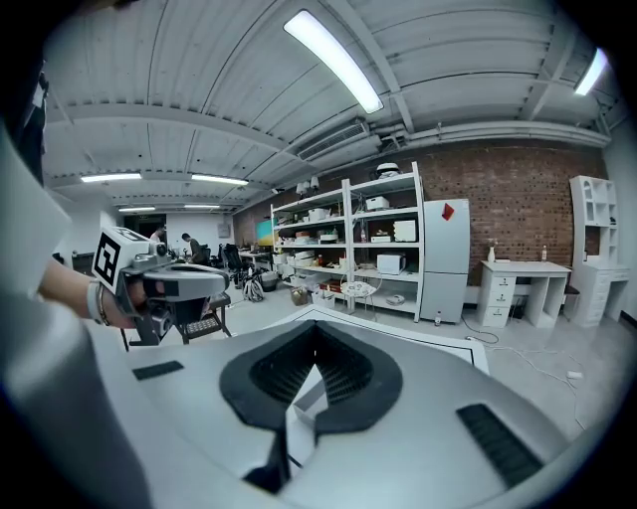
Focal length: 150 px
### Who's farther from the camera here, point (418, 156) or point (422, 254)? Format: JSON
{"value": "point (418, 156)"}

### Camera-to-point (456, 275) range? Give it in meters. Format: JSON
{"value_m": 1.37}

### If I'm looking through this camera, how far away is point (349, 235)? Give it in meters. Format: JSON
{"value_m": 2.16}

### What's the z-distance of point (223, 158) from the camera? Give it in meters. Format: JSON
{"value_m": 2.46}

